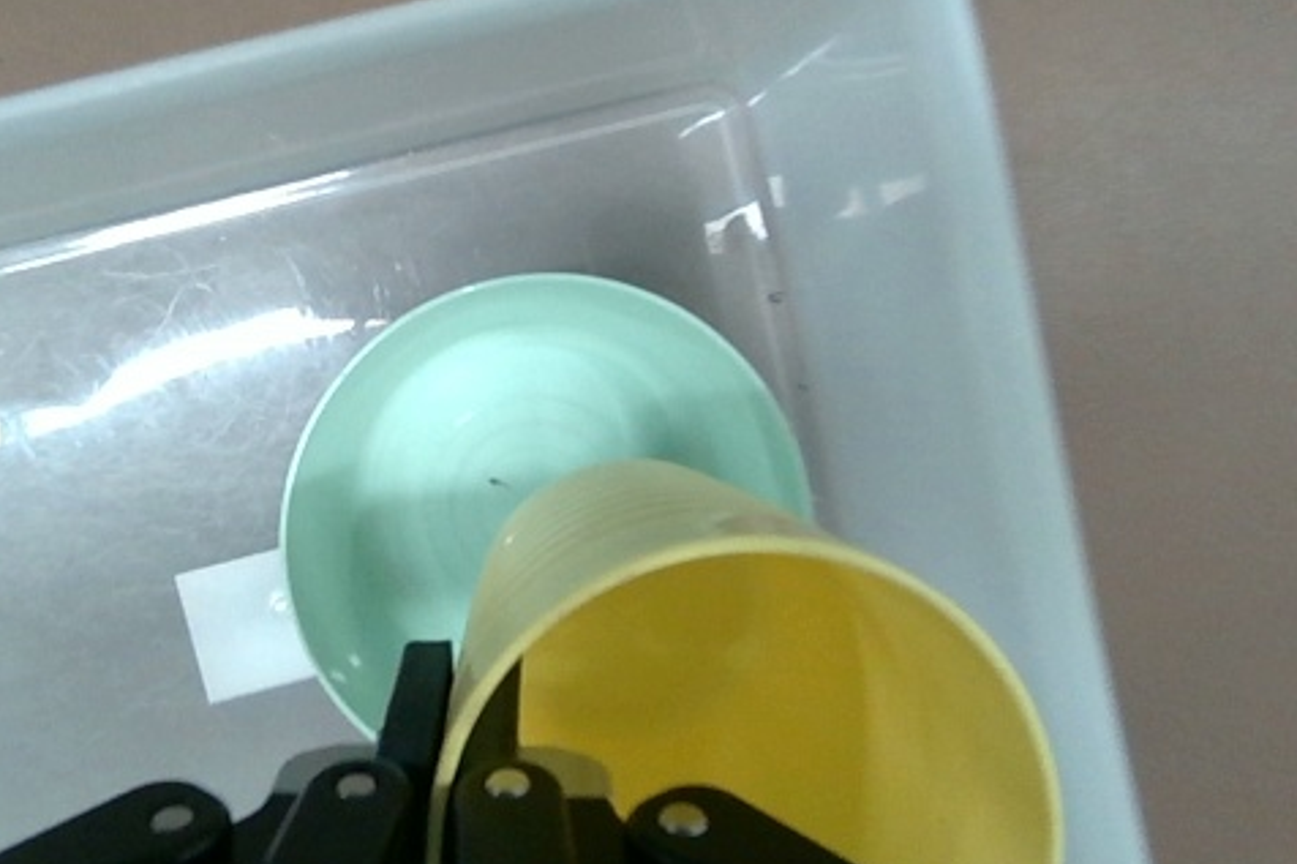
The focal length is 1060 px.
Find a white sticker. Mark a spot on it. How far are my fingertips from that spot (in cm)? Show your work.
Where the fingertips would meet: pixel (457, 746), depth: about 16.4 cm
White sticker: pixel (241, 628), depth: about 28.0 cm
Ahead = object depth - fingertip depth = 28.0 - 16.4 = 11.6 cm
Right of the fingertips: about -6.5 cm
Down from the fingertips: about 1.3 cm
Distance = sqrt(ahead^2 + right^2 + down^2) = sqrt(11.6^2 + (-6.5)^2 + 1.3^2) = 13.4 cm
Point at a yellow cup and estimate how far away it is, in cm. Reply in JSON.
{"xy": [786, 731], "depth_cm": 19.7}
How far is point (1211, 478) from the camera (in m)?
0.301
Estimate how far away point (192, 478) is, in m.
0.278
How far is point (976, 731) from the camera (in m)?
0.150
